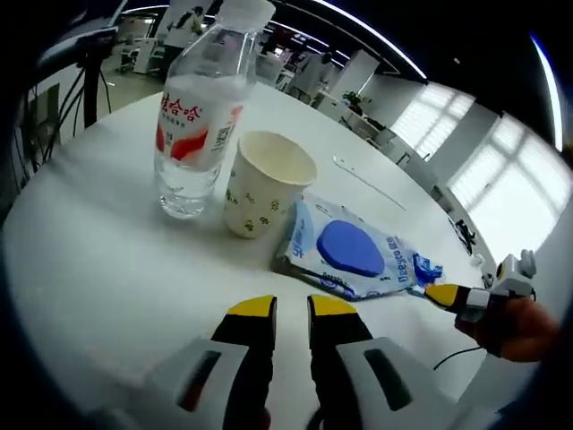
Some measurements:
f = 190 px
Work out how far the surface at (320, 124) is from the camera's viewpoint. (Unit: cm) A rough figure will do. Its depth is about 67 cm.
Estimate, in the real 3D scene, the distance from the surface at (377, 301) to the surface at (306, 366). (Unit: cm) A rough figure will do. My estimate is 13 cm.
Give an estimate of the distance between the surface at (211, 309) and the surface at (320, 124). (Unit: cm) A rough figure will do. Roughly 72 cm in a straight line.
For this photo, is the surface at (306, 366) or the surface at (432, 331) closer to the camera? That would be the surface at (306, 366).
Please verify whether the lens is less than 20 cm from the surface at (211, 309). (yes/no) yes
